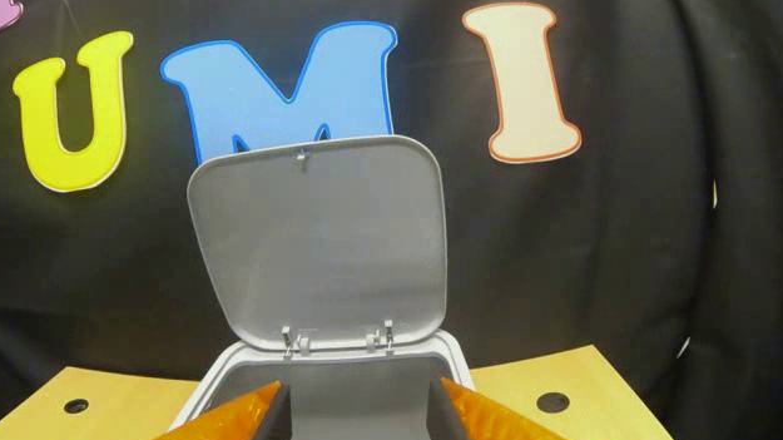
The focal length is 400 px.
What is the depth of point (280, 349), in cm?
31.6
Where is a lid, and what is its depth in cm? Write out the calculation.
Pixel: (316, 212)
Edges: (204, 257), (444, 235)
Apparent size = √((444 - 204)² + (257 - 235)²) = 241 px
Physical size ≈ 18.3 cm
Depth = focal length · physical size / apparent size = 400 · 18.3 / 241 = 30.4 cm
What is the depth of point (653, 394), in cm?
68.2
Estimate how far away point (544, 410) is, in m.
0.51
